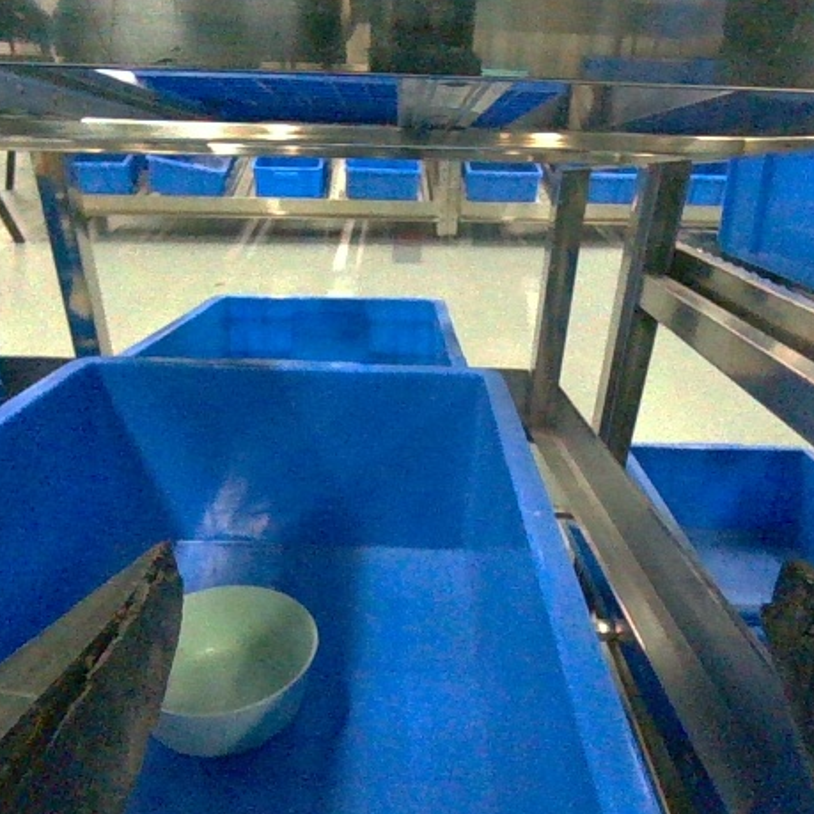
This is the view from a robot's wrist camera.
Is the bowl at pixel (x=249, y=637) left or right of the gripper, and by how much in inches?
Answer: 5.0 inches left
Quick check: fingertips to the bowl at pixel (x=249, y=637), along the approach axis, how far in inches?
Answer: 10.7 inches
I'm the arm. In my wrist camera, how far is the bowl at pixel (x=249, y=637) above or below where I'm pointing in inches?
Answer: 12.5 inches down
